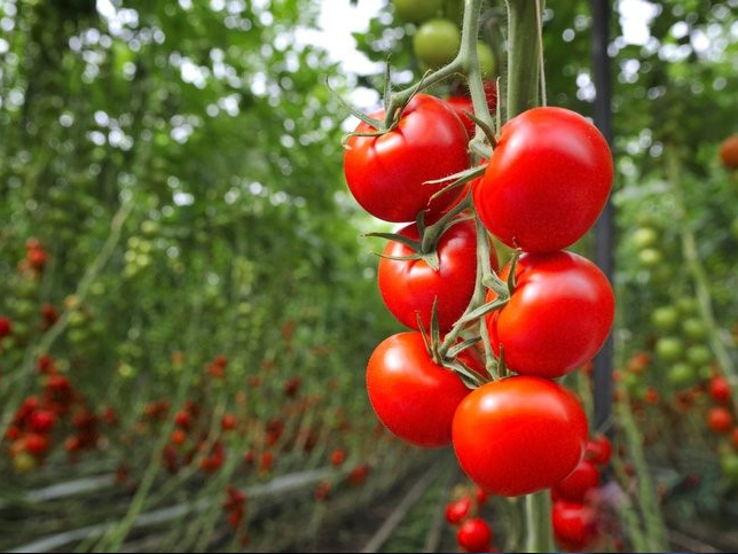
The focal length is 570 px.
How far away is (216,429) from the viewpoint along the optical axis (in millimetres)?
2081

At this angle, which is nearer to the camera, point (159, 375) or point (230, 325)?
point (230, 325)

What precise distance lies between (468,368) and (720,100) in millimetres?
2248

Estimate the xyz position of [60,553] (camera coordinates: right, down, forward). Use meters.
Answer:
(-0.92, 0.82, 1.67)

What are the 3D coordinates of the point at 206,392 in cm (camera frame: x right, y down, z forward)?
(-72, 51, 250)

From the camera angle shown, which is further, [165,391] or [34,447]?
[165,391]

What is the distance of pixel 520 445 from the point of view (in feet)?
1.11

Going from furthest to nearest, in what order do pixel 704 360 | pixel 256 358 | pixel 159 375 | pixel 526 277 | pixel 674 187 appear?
pixel 256 358 → pixel 159 375 → pixel 704 360 → pixel 674 187 → pixel 526 277

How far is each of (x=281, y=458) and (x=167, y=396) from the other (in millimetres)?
804

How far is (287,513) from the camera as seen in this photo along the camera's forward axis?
2.54 meters

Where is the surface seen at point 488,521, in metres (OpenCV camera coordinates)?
(0.59, 1.20, 2.80)

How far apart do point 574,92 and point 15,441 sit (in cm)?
201

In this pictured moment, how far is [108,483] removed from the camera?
2.52 metres

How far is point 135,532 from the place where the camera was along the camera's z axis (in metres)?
2.04

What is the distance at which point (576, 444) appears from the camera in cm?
34

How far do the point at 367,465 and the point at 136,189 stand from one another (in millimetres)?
2667

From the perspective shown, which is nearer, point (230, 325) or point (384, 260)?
point (384, 260)

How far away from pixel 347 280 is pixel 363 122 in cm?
288

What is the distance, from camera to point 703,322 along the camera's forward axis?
1426 mm

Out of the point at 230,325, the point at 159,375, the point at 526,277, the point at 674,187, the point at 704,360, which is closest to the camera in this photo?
the point at 526,277

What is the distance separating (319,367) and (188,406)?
1.33 m

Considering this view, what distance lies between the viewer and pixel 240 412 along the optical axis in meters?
2.49

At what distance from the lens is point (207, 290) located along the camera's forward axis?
2323mm
